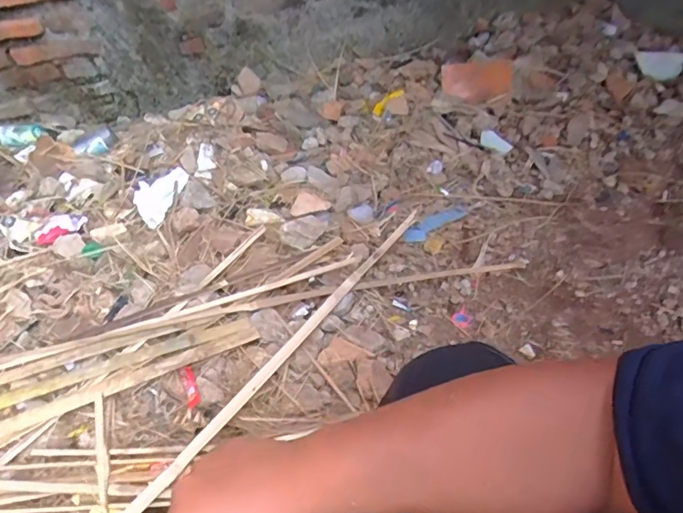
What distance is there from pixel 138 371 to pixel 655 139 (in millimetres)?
1427

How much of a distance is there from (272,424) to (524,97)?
1.13 meters

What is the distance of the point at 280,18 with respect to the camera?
1.50m

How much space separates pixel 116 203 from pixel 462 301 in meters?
0.83

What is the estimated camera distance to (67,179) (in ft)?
4.05

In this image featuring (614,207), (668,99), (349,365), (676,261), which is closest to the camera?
(349,365)

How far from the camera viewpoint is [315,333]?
36.52 inches

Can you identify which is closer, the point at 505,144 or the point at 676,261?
the point at 676,261

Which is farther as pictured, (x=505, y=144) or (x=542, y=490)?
(x=505, y=144)

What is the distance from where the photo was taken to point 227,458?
1.164 feet

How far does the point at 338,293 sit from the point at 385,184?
0.34 meters

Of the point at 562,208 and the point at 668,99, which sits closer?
the point at 562,208

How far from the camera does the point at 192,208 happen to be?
3.698 feet

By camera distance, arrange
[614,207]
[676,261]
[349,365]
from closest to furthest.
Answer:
[349,365]
[676,261]
[614,207]

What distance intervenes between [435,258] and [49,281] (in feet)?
2.62

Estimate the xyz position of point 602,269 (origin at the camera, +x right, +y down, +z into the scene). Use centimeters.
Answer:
(54.0, 2.7, 102.9)

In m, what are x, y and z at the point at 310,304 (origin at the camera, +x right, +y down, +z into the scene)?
(-0.060, 0.093, 0.977)

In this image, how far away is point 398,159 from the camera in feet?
4.15

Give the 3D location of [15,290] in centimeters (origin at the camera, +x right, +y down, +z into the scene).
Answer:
(-65.1, 6.8, 99.6)

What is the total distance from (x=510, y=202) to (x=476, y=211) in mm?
96

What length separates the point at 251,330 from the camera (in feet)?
3.01

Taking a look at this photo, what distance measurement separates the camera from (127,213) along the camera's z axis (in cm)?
115.4

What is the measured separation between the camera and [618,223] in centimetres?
114.0
